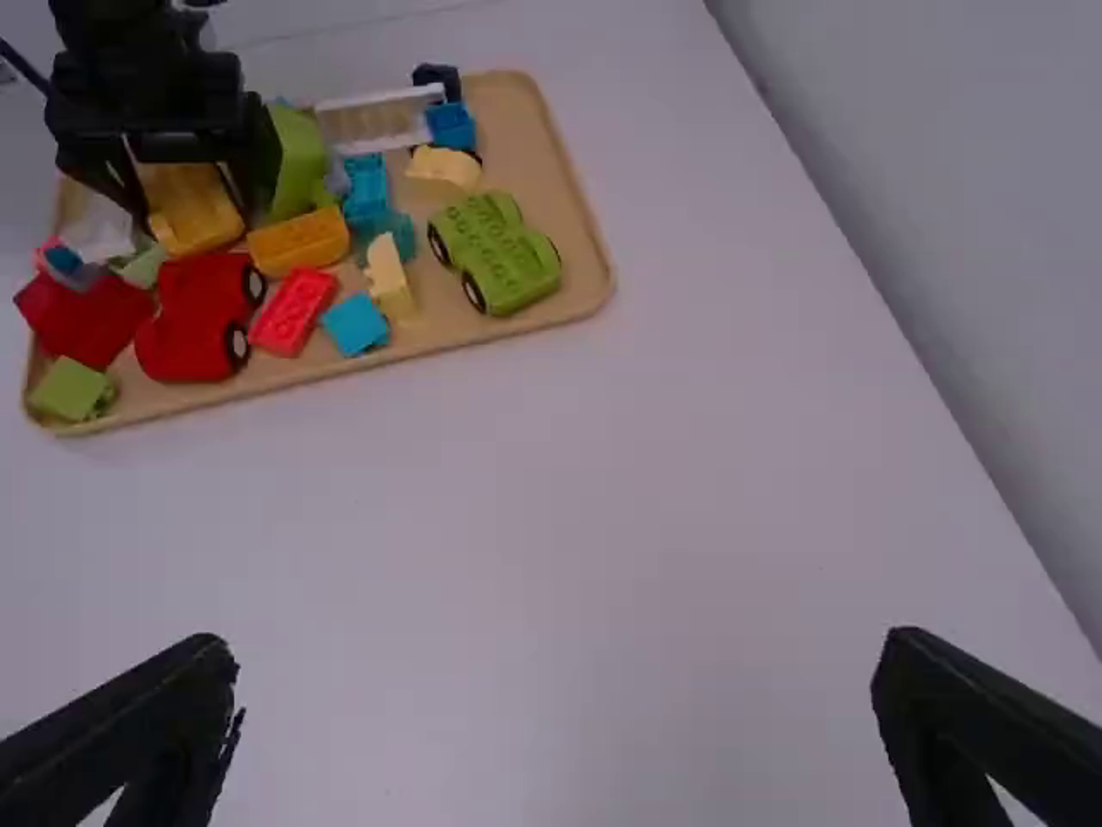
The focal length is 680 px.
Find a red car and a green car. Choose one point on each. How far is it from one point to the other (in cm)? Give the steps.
Red car: at (191, 329), depth: about 41.3 cm
Green car: at (501, 259), depth: about 43.4 cm
Offset across the image: about 19.5 cm
Depth offset = 43.4 - 41.3 = 2.1 cm
Straight-line distance = sqrt(offset across the image^2 + depth offset^2) = sqrt(19.5^2 + 2.1^2) = 19.6 cm
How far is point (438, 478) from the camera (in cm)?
38.7
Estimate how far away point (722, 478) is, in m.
0.379
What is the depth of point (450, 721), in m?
0.322
